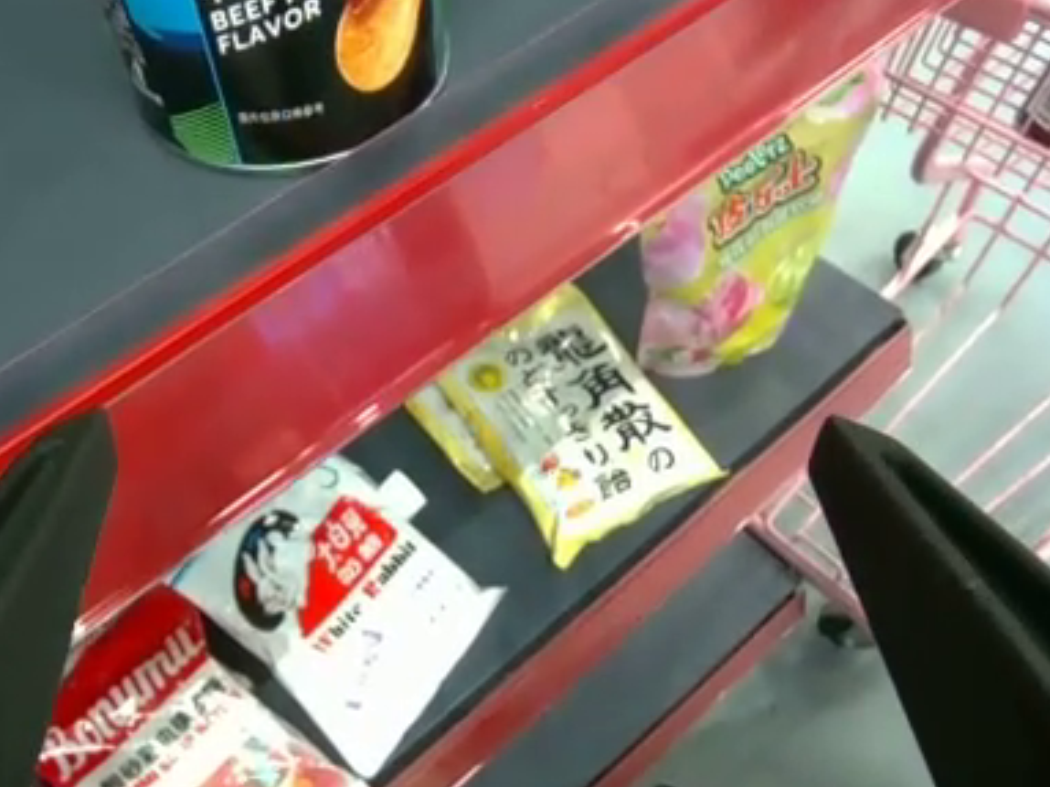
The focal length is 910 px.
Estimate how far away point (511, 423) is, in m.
0.60
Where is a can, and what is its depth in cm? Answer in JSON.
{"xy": [283, 61], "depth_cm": 15.4}
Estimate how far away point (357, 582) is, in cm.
54.7
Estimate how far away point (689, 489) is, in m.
0.60
